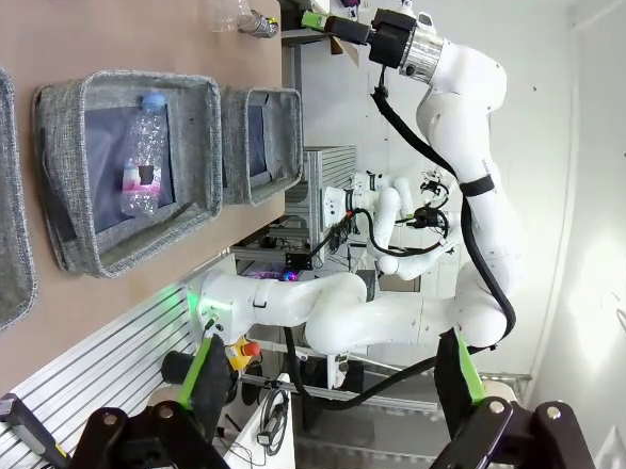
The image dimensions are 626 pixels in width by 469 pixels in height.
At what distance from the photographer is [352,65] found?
3.451 metres

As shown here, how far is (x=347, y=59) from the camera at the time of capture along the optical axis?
3.453m

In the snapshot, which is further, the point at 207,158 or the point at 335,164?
the point at 335,164

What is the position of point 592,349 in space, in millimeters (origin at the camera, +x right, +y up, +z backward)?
(2046, -825, -2220)

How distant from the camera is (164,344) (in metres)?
0.811

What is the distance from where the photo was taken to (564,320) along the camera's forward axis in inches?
113.53

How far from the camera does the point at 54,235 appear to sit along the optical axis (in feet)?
1.214

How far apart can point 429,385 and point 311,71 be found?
333.8cm

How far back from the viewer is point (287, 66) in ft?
11.315

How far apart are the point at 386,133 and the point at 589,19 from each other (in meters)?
2.221

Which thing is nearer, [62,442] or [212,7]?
[62,442]

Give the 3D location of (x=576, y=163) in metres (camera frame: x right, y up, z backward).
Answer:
(2.373, 0.651, -2.889)

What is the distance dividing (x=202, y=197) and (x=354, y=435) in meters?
3.068

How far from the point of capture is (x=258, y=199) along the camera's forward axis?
2.435 ft

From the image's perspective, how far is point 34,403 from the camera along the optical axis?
46.1 centimetres

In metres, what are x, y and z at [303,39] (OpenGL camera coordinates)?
(-0.082, 1.707, -3.106)

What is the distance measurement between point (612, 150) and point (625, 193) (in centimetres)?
39.5

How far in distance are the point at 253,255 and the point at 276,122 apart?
1332mm

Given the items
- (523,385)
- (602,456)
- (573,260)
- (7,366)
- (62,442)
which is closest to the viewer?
(7,366)

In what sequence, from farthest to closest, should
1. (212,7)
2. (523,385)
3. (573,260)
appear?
(523,385) > (573,260) > (212,7)

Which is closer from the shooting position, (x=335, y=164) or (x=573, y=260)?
(x=335, y=164)

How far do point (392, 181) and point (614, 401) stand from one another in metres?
2.175

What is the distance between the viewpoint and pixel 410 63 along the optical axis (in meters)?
0.545
